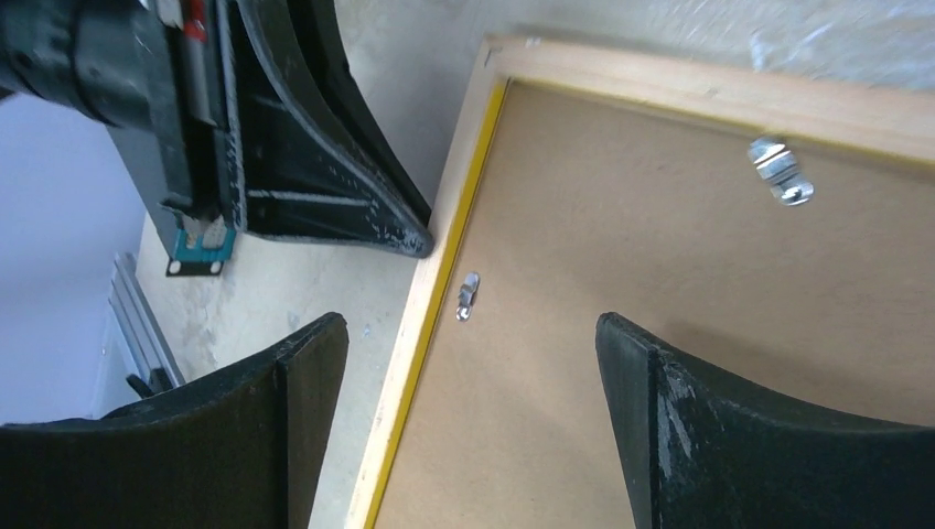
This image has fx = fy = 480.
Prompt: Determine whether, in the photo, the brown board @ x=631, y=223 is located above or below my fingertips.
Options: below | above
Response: above

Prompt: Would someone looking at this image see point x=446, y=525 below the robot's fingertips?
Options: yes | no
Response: yes

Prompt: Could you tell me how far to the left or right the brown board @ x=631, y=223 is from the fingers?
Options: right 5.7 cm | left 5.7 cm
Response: right 5.7 cm

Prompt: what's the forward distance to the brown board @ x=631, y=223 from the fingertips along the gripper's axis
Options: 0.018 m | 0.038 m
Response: 0.038 m

